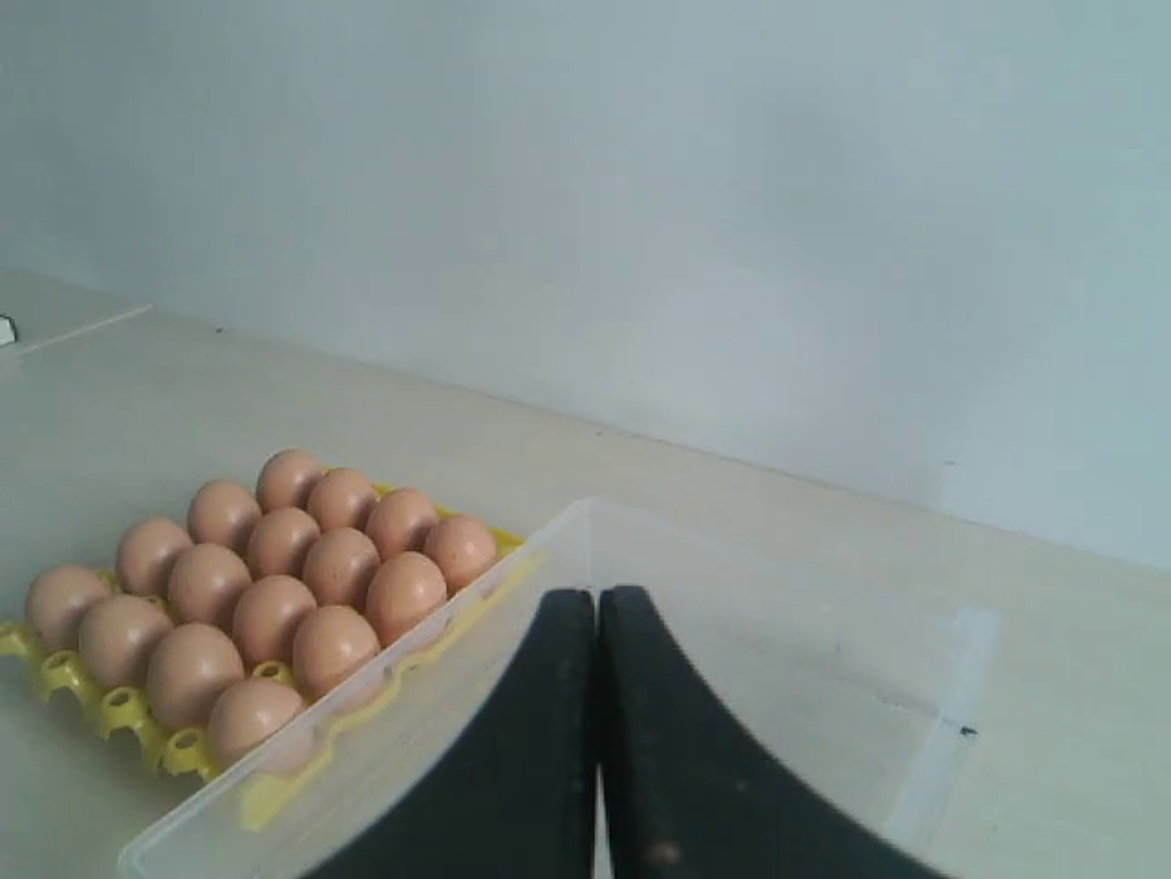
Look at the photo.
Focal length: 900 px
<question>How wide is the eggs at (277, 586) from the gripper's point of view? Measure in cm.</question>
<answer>3.4 cm</answer>
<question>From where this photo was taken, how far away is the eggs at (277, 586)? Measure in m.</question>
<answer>0.459 m</answer>
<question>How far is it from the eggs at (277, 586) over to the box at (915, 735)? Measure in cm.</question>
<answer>33.6 cm</answer>
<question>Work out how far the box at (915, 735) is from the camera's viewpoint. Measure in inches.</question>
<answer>18.5 in</answer>
